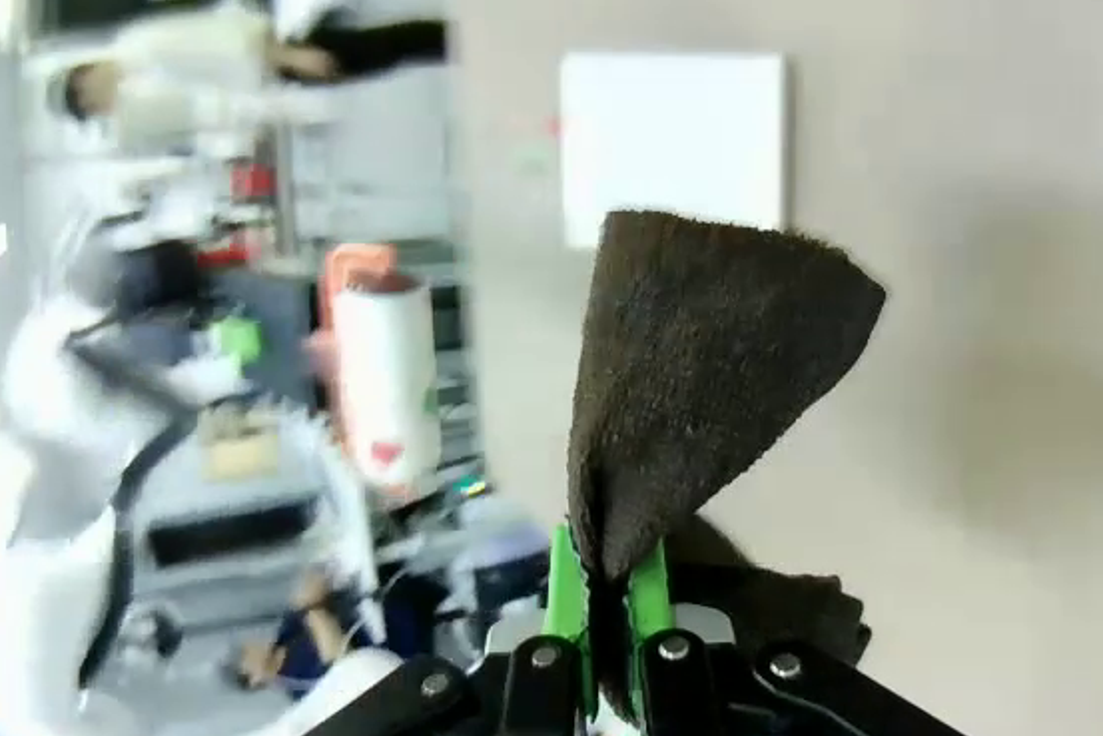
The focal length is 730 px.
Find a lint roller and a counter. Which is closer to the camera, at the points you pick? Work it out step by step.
Lint roller: pixel (385, 387), depth: about 34.4 cm
Counter: pixel (1020, 260), depth: about 26.7 cm
Comparison: 26.7 < 34.4
Closer to the camera: counter
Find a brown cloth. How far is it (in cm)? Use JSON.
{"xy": [711, 362], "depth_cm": 12.0}
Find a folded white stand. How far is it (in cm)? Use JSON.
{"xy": [675, 140], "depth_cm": 38.8}
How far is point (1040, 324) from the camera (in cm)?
26.4
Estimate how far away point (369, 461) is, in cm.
36.7
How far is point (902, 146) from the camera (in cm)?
31.0
